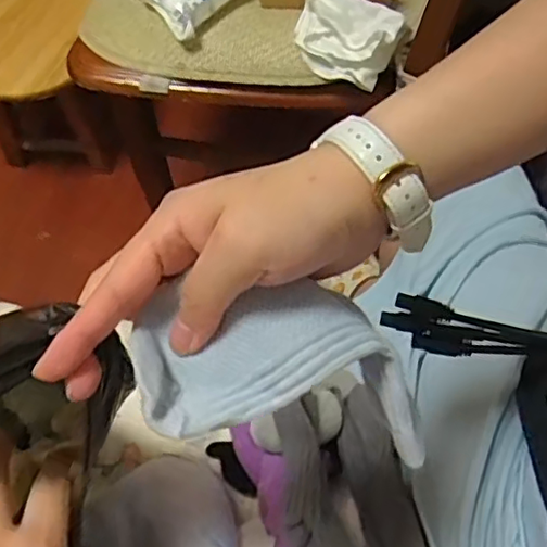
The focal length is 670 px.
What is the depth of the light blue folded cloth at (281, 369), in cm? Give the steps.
Edge pixels: (126, 347), (405, 380)
Real span ≈ 11.2 cm
Apparent span = √((405 - 126)² + (380 - 347)²) = 281 px
Depth = focal length · real span / apparent span = 670 · 11.2 / 281 = 26.7 cm
